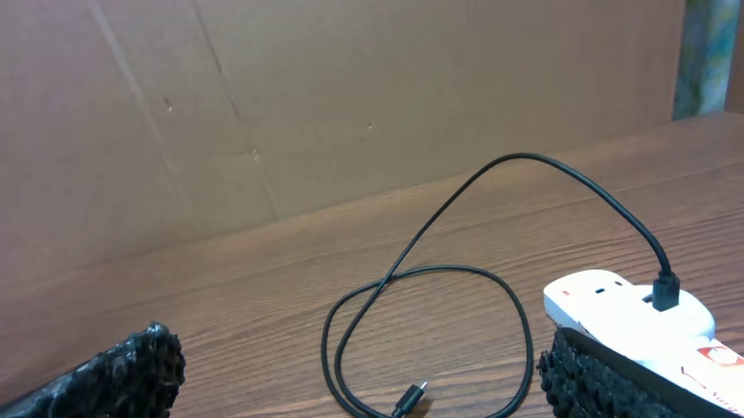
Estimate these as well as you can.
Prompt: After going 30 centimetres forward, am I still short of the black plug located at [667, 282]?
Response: no

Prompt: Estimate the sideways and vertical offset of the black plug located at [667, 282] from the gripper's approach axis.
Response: The sideways and vertical offset from the gripper's axis to the black plug located at [667, 282] is 18 centimetres to the right and 6 centimetres down.

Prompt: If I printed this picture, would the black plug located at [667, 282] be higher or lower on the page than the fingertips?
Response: In the picture, the black plug located at [667, 282] appears higher than the fingertips.

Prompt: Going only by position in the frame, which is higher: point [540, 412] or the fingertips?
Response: The fingertips are higher in the frame.

